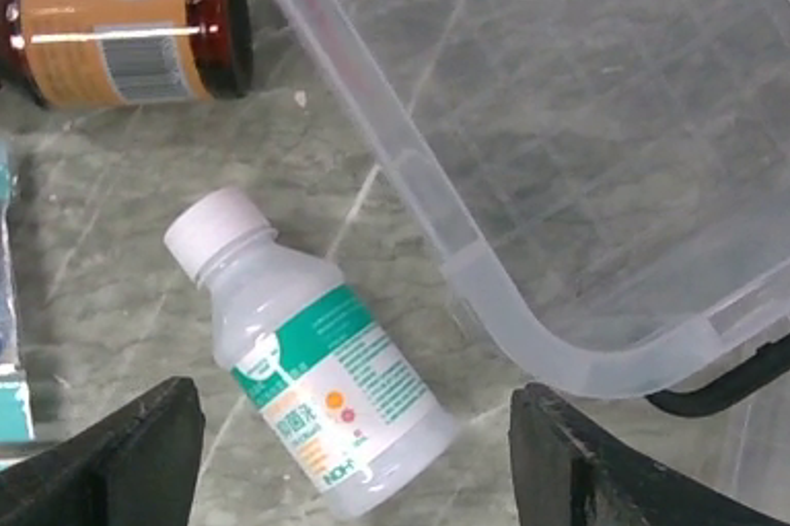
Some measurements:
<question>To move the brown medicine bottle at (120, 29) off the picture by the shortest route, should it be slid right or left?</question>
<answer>left</answer>
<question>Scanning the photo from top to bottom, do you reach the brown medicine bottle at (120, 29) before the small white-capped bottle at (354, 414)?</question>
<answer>yes</answer>
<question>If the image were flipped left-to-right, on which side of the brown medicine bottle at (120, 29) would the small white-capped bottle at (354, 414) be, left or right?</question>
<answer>left</answer>
